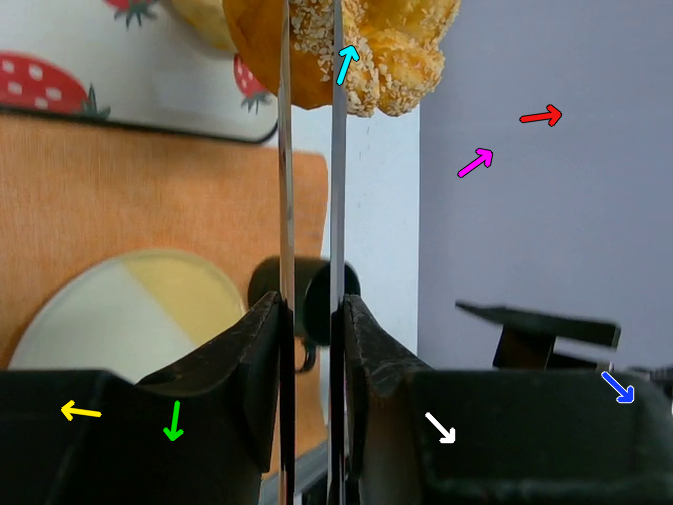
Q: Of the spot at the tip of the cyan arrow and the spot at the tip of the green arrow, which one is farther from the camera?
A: the spot at the tip of the cyan arrow
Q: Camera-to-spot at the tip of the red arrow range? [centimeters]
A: 63.6 cm
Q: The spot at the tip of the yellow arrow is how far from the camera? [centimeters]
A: 3.3 cm
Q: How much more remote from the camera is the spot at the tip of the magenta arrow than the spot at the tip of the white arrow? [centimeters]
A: 67.4 cm
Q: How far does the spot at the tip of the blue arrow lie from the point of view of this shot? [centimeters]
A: 3.2 cm
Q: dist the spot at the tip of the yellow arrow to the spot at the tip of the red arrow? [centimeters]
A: 74.9 cm
